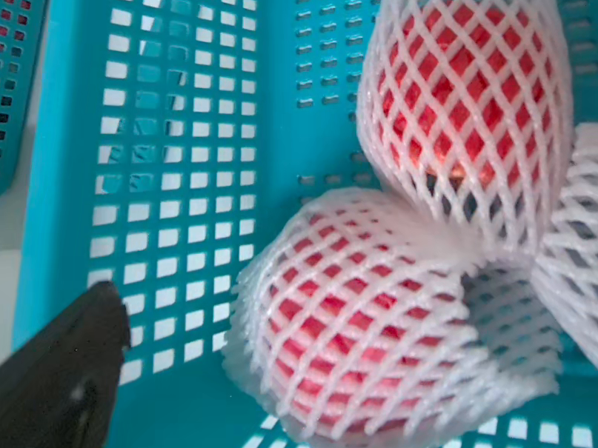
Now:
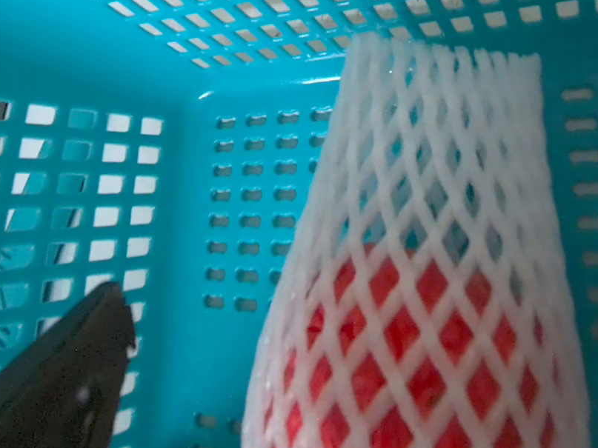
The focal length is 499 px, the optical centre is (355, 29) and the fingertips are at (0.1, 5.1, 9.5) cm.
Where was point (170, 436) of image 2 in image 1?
[282, 191]
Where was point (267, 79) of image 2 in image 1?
out of view
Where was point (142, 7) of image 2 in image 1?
out of view
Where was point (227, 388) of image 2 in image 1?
[319, 156]
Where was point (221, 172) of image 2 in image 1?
[302, 17]
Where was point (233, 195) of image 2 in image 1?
[312, 31]
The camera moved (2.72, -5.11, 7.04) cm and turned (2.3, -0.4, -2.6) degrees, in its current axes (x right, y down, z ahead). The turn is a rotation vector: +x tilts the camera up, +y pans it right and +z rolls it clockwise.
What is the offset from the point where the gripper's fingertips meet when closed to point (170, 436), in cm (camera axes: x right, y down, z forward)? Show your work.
Same point in image 1: (282, 191)
Lens distortion: small
Corrected for the turn = (282, 191) rotated by (-2.3, 0.4, 2.6) degrees = (277, 210)
Parallax in y = 210 - 436 = -226 px
Pixels from centre = 210 - 29 = 181 px
Depth = (focal length * move down - pixels from centre * move ahead) / parallax = (499 * (-5.11) - 181 * 7.04) / (-226) = (-2549.89 - 1274.24) / (-226) = -3824.13 / (-226) = 16.9 cm
Right of the camera: about -6.3 cm
Down from the camera: about 12.9 cm
From the fingertips = (right, down, depth) - fingertips = (-6.3, 12.9, 16.9) - (0.1, 5.1, 9.5) = (-6.4, 7.8, 7.4) cm
Between the fingers? no
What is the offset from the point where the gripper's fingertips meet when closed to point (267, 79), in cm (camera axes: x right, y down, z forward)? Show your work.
Same point in image 1: out of view, so can't triangulate
Estimated depth: about 20.1 cm
Right of the camera = (x - centre x) * depth / focal length = (267 - 355) * 20.1 / 499 = -3.5 cm
Down from the camera = (y - centre y) * depth / focal length = (79 - 29) * 20.1 / 499 = 2.0 cm
From the fingertips = (right, down, depth) - fingertips = (-3.5, 2.0, 20.1) - (0.1, 5.1, 9.5) = (-3.6, -3.1, 10.6) cm
Between the fingers? no
